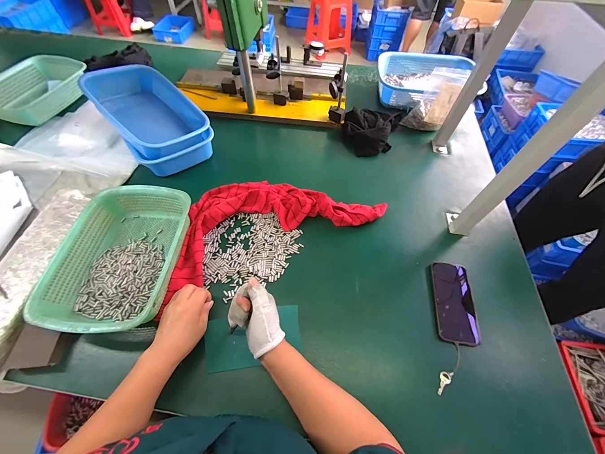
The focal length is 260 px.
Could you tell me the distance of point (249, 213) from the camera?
2.071 feet

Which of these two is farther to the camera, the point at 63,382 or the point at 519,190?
the point at 519,190

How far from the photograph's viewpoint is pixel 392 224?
24.89 inches

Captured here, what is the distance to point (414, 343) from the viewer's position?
48.4cm

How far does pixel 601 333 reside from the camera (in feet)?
3.405

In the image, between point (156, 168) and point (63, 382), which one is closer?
point (63, 382)

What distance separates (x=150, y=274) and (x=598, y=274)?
4.041 feet

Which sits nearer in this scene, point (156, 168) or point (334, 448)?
point (334, 448)

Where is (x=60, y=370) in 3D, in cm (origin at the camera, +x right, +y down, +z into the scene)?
(-41.3, 24.5, 43.9)

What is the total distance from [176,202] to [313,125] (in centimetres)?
50.9

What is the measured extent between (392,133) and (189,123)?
2.072ft

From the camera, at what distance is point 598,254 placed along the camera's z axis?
0.774m

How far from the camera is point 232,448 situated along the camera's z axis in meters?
0.266

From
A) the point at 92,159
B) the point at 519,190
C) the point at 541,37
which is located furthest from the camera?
the point at 541,37

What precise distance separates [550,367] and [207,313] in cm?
63.7

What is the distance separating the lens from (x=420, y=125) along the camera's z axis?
795 mm

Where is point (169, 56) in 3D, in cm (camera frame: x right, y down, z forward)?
(-55.9, -71.5, 107.6)

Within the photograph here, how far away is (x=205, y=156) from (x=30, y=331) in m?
0.515

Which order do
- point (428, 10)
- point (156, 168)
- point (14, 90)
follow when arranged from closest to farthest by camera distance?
point (156, 168) → point (14, 90) → point (428, 10)

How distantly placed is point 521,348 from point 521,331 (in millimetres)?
35

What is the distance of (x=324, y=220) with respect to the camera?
2.068ft

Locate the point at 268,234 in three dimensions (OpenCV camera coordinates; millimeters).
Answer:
(-79, 18, 604)

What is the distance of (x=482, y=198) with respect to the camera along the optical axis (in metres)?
0.522
